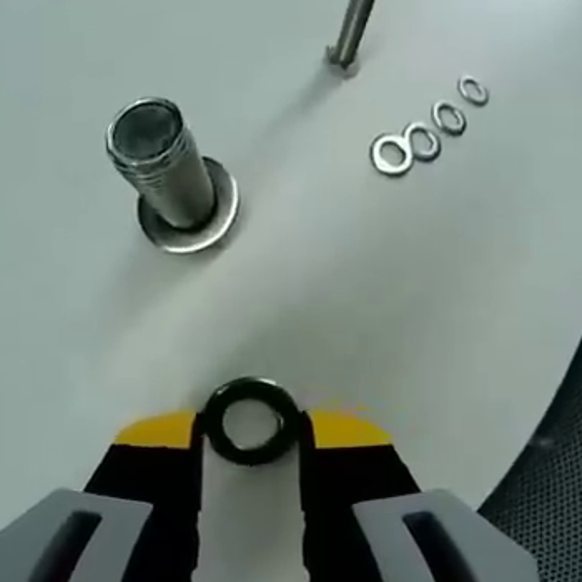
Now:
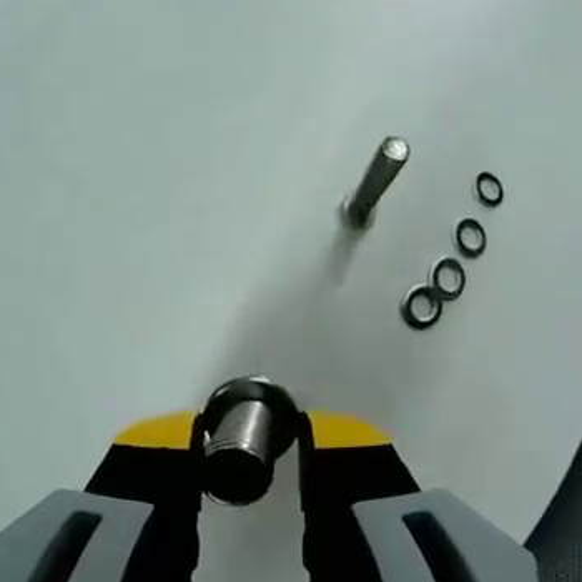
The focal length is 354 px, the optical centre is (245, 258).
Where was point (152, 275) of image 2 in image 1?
[139, 78]
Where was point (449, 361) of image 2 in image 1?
[418, 221]
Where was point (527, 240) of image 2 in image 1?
[510, 147]
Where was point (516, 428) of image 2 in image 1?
[488, 335]
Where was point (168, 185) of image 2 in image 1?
[178, 19]
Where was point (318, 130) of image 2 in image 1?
[321, 7]
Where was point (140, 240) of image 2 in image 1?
[138, 53]
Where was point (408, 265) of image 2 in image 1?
[384, 118]
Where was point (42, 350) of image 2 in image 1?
[12, 138]
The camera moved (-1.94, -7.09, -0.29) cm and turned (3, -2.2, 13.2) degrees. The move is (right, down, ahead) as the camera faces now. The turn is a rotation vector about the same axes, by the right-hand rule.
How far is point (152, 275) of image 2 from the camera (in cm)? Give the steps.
Same point in image 1: (139, 78)
Lens distortion: too large to triangulate
Depth ~ 15.4 cm
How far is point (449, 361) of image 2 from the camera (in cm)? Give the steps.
Same point in image 1: (418, 221)
Lens distortion: too large to triangulate
Depth ~ 13.4 cm
